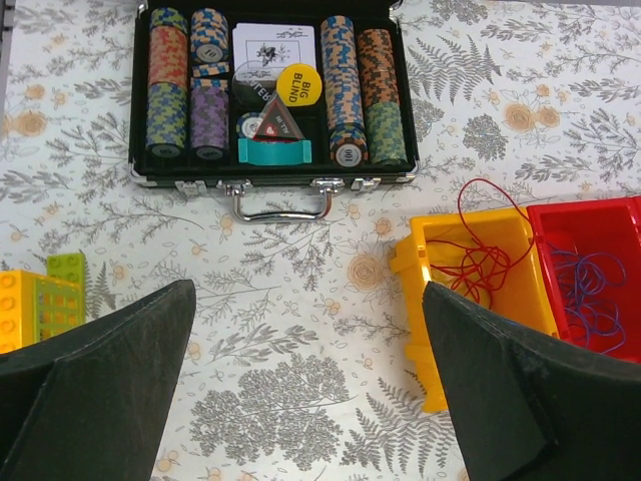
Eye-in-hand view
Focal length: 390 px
Between the spot at (29, 334) and the spot at (114, 263), the nearer to the camera turns out to be the spot at (29, 334).
The distance of the spot at (114, 263) from the spot at (416, 375) is about 327 mm.
Between the spot at (519, 280) and the spot at (586, 94), the one that lies farther from the camera is the spot at (586, 94).
The spot at (292, 402) is at a depth of 383 mm.
